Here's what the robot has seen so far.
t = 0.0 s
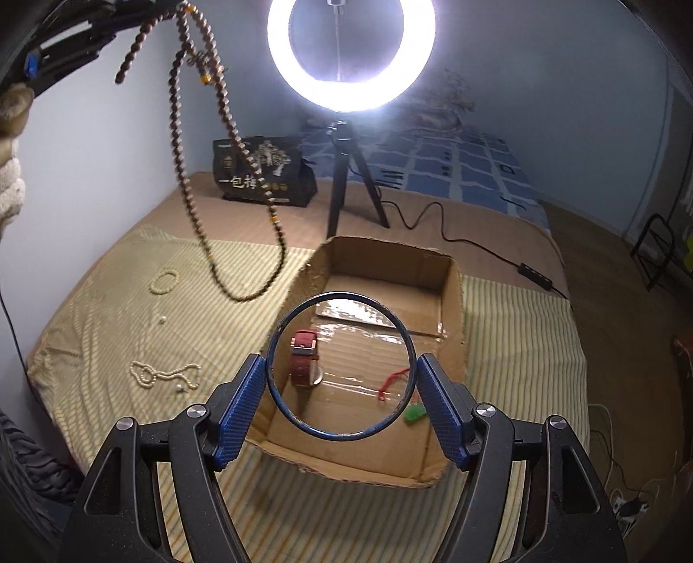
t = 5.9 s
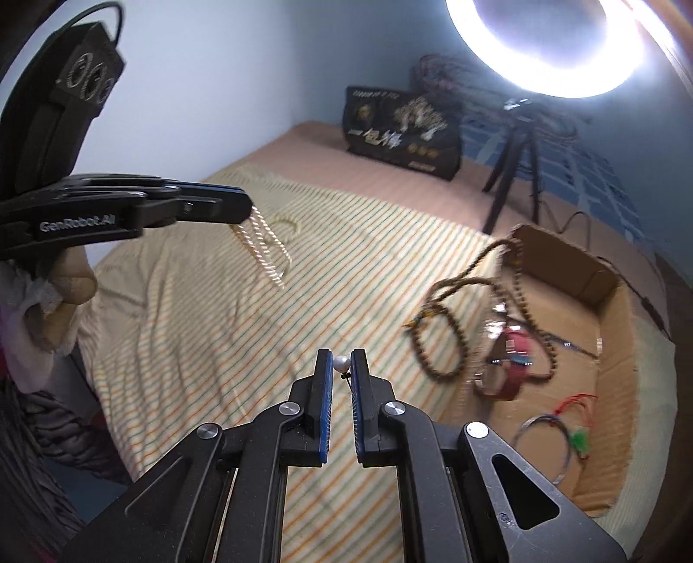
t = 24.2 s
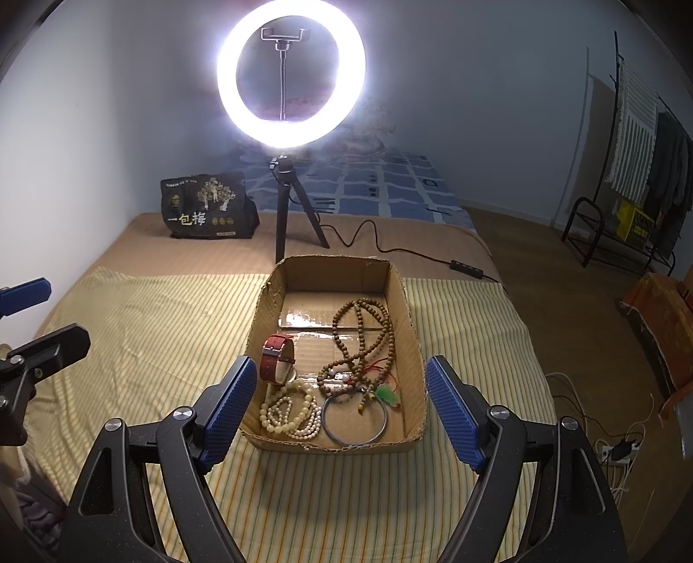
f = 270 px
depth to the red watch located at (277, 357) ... 25.8 centimeters
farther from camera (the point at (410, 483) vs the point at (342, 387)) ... the point at (342, 387)
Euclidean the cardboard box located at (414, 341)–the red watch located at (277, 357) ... 14.6 centimeters
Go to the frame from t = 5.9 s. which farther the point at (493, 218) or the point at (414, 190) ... the point at (414, 190)
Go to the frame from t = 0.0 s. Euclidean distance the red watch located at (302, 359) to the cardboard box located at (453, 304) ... 17.4 centimeters
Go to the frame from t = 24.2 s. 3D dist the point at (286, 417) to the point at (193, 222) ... 48.8 centimeters
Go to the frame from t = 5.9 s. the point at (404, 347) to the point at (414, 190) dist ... 28.1 centimeters
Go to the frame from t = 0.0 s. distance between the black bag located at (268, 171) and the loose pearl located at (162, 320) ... 34.7 centimeters
